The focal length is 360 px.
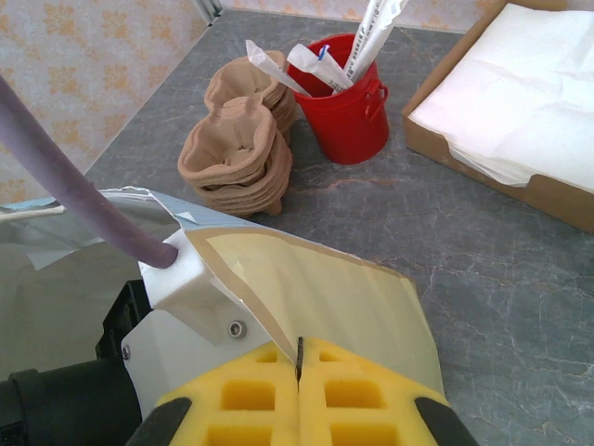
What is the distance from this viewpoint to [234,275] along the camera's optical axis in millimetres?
93

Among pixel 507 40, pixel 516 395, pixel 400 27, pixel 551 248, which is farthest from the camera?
pixel 400 27

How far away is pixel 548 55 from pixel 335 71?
244mm

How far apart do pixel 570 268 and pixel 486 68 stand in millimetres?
227

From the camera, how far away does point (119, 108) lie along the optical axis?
2.413 ft

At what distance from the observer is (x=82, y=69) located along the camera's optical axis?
0.659m

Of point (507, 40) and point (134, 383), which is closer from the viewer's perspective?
point (134, 383)

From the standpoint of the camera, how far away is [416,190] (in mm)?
406

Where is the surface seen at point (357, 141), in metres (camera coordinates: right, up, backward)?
(0.066, 0.090, -0.417)

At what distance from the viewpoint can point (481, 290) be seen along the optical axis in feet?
1.103

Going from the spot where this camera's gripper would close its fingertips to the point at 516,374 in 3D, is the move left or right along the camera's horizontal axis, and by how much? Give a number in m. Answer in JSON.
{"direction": "right", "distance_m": 0.178}

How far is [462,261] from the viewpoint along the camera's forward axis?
1.160 ft

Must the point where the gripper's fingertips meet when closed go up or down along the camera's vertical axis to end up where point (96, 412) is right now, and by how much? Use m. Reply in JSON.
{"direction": "down", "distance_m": 0.030}

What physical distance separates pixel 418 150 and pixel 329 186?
113 millimetres

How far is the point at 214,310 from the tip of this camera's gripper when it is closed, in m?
0.032

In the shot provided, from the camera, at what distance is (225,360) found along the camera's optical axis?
0.361 feet

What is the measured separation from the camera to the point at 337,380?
0.071 m

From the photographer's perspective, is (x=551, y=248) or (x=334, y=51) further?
(x=334, y=51)

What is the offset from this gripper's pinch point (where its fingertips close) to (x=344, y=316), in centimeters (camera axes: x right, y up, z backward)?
(1.5, 0.1, -3.5)

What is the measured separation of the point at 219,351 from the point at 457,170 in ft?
1.179

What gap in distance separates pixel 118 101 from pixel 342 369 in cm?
80.4

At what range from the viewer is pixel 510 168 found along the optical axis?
0.335 meters

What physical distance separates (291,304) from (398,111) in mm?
417

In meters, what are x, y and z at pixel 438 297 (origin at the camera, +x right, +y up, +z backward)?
(0.132, -0.074, -0.346)

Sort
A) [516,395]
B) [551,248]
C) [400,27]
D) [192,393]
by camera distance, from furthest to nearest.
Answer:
[400,27] > [551,248] > [516,395] > [192,393]

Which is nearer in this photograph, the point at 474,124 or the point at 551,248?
the point at 551,248

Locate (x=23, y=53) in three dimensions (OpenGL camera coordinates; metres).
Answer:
(-0.452, 0.272, -0.587)
